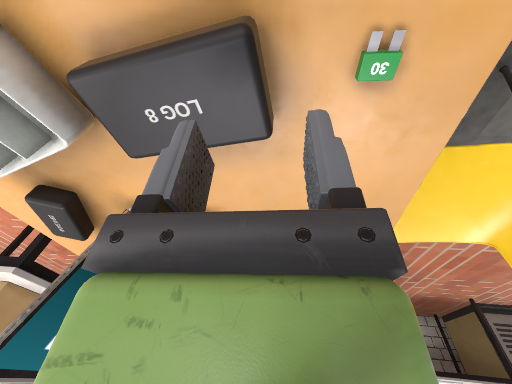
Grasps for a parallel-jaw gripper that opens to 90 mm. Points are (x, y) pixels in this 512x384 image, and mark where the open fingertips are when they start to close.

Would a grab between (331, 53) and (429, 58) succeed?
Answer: Yes

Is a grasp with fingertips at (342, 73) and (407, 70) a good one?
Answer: Yes

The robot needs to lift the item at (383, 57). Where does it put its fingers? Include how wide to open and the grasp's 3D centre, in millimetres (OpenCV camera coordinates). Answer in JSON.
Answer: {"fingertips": [[346, 55], [413, 56]], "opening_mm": 52, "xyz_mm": [100, -110, 172]}

